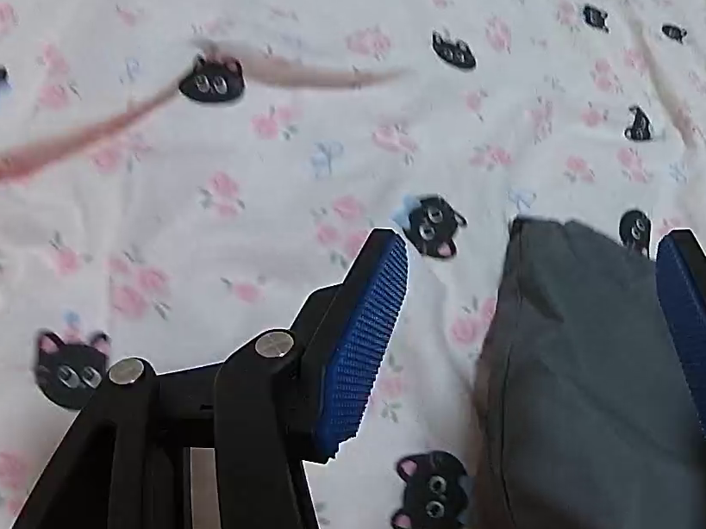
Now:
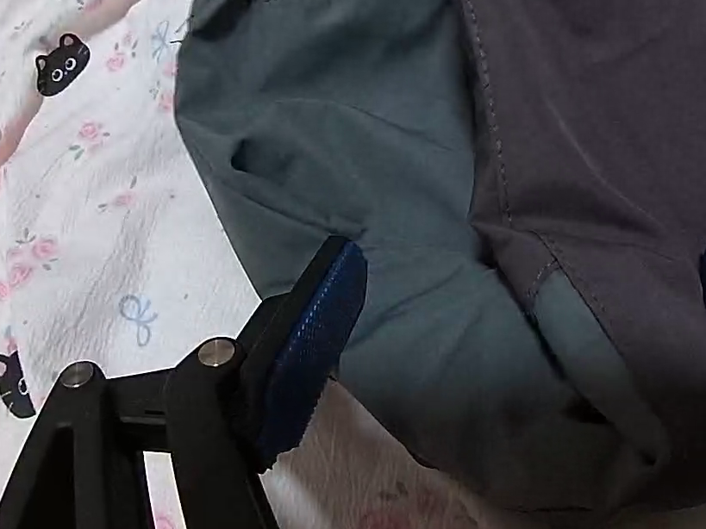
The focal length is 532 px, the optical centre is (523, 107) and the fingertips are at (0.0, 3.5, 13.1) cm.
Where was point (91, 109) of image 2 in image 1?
[230, 159]
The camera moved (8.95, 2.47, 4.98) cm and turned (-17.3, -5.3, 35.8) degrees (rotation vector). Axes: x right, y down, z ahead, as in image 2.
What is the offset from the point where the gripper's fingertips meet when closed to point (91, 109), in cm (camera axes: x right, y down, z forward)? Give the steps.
Match in image 1: (230, 159)
Lens distortion: too large to triangulate
Depth by eye ~ 16.1 cm
Right of the camera ~ -17.3 cm
Down from the camera ~ 0.1 cm
From the fingertips = (right, down, depth) - fingertips = (-17.3, 0.1, 16.1) - (0.0, 3.5, 13.1) = (-17.3, -3.4, 3.0) cm
Between the fingers? no
